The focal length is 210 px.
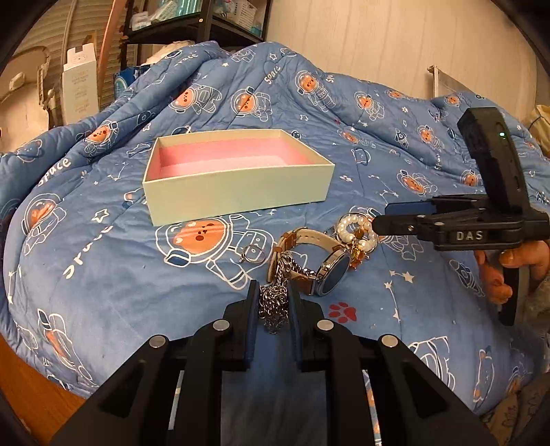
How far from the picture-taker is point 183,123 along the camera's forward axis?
0.383 meters

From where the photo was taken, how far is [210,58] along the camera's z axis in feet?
1.397

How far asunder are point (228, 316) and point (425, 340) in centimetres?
15.5

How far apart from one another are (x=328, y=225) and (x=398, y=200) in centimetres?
17.7

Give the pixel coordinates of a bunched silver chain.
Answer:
(274, 307)

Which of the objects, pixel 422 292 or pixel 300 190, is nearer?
pixel 422 292

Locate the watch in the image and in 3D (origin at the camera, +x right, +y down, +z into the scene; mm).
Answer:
[331,274], at (41, 31, 146)

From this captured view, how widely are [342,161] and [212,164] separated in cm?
23.9

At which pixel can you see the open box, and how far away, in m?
[237,202], 0.206 m

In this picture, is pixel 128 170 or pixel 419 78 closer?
pixel 128 170

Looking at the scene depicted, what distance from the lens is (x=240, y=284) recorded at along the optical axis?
149 mm

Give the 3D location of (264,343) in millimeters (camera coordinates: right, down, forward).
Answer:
(-6, 69, 116)

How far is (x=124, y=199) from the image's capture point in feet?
0.674

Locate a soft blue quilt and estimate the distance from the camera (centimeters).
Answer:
[103, 274], 12.5 centimeters

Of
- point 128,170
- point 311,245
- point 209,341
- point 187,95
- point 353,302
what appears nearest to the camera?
point 209,341

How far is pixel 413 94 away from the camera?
3.232 ft

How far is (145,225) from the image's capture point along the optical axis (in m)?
0.178

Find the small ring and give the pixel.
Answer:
(253, 255)

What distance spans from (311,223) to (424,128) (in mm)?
674

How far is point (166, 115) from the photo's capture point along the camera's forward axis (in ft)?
1.163

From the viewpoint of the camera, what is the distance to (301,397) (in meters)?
0.092

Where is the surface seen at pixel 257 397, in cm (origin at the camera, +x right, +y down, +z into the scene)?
(-0.9, 9.2, 9.0)
